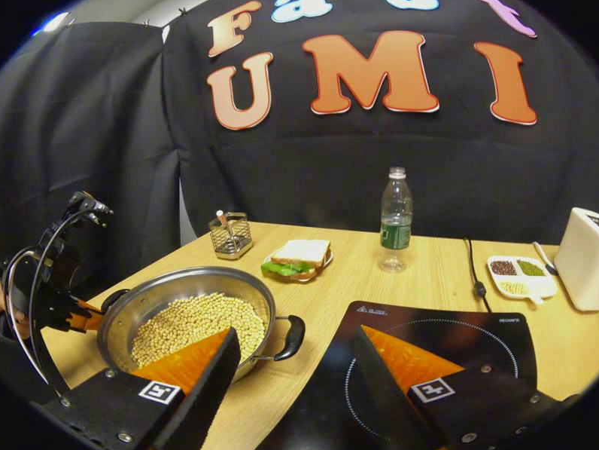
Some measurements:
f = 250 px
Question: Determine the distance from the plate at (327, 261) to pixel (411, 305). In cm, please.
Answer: roughly 22.0 cm

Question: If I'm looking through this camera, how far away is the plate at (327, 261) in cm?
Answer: About 52.7 cm from the camera.

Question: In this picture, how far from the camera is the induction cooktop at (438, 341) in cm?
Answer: Close to 22.2 cm.

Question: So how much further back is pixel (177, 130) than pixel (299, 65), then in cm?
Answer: Just about 19.2 cm.

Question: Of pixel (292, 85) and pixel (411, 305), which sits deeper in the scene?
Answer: Pixel (292, 85), I'd say.

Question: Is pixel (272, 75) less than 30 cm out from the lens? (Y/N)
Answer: N

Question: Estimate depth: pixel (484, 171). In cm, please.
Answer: I'd estimate 50.6 cm.

